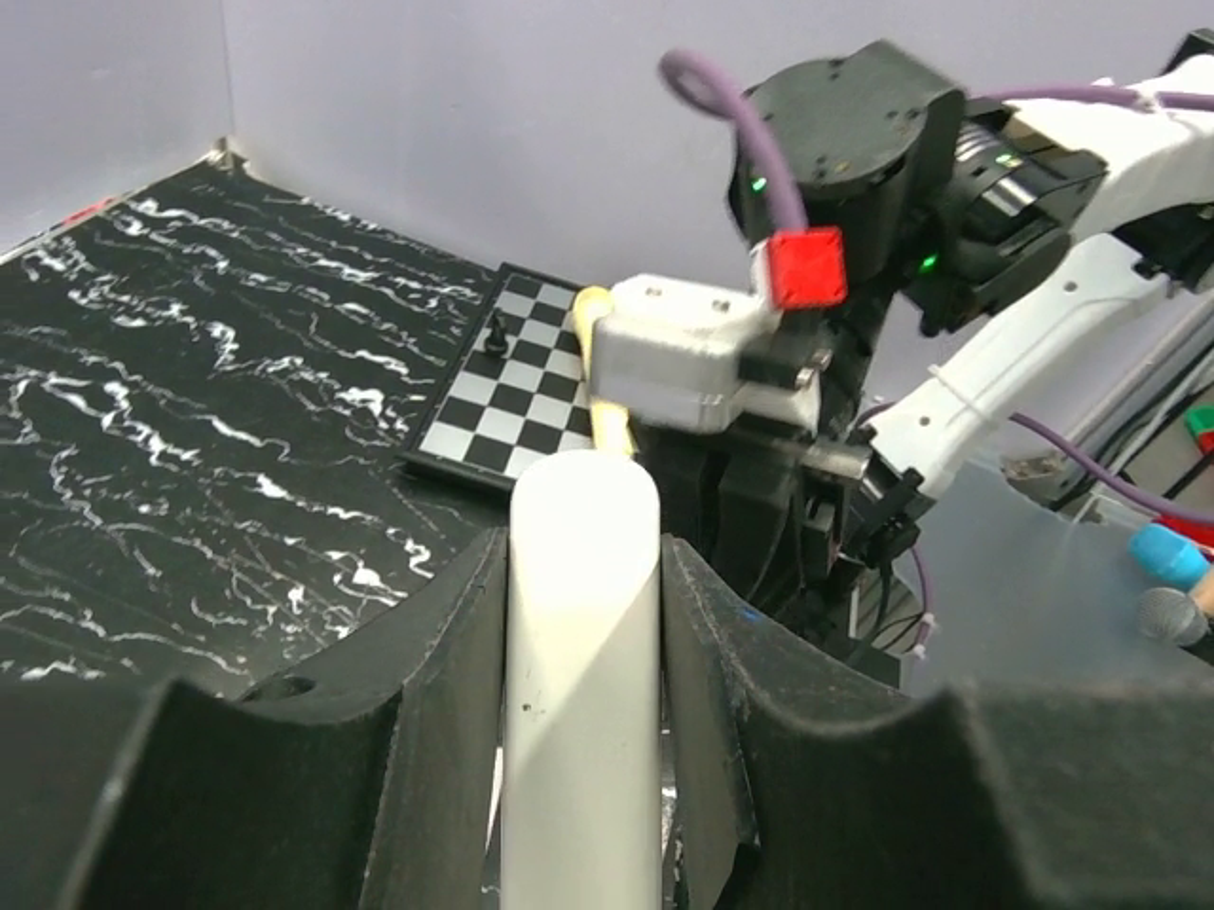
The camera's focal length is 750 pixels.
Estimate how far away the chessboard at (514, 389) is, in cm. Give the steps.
Real span ≈ 14.2 cm
Endpoints: (457, 359), (591, 431)
Span in the image = √((591 − 457)² + (431 − 359)²) = 152 px
Distance = focal length × real span ÷ span in the image = 750 × 14.2 ÷ 152 = 70.1 cm
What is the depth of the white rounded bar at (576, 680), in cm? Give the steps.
Real span ≈ 2.6 cm
Endpoints: (507, 680), (659, 680)
Span in the image = 659 − 507 = 152 px
Distance = focal length × real span ÷ span in the image = 750 × 2.6 ÷ 152 = 12.8 cm
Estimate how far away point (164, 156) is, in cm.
82.0
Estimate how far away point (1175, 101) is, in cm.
34.5
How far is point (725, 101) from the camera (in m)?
0.216
